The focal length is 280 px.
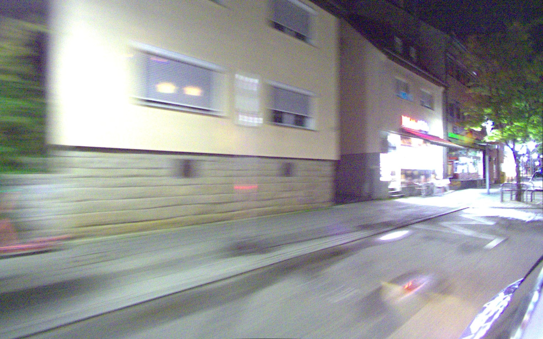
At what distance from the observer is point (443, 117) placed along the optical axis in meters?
18.5

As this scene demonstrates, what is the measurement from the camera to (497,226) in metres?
7.25

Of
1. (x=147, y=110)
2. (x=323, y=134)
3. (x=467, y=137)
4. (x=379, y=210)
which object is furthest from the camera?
(x=467, y=137)

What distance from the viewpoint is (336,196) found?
12.9 metres

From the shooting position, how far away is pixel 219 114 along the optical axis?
745cm

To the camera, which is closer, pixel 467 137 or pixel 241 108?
pixel 241 108

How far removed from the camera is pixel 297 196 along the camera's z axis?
951 centimetres

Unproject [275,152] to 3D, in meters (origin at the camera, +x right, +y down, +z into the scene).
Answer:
(0.24, -0.43, 8.79)

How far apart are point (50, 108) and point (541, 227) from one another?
1198 cm

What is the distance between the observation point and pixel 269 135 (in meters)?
8.68

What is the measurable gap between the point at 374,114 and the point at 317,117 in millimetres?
4845

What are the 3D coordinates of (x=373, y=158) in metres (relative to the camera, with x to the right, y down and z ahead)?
(5.13, -0.38, 13.62)

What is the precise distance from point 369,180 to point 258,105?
792 cm

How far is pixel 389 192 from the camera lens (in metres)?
13.7

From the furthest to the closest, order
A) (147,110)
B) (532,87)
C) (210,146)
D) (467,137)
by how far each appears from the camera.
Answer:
(467,137), (532,87), (210,146), (147,110)

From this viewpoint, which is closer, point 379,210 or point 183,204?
point 183,204

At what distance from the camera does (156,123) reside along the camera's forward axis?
6.48 m

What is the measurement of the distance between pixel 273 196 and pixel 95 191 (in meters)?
4.80

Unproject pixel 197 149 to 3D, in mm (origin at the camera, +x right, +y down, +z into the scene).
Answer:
(-1788, -404, 7141)

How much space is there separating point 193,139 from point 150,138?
3.38 feet

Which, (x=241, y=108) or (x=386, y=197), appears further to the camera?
(x=386, y=197)

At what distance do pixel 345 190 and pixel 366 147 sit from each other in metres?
2.45

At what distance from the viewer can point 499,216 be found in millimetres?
8669
